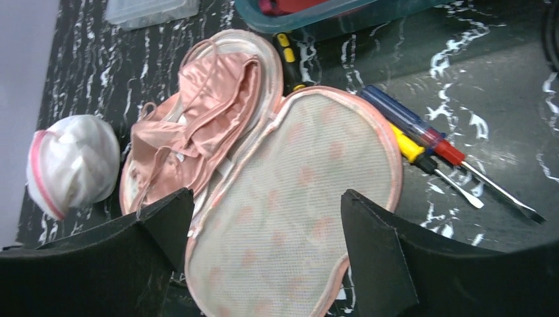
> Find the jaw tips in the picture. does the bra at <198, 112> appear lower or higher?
higher
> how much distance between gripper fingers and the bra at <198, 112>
approx 277mm
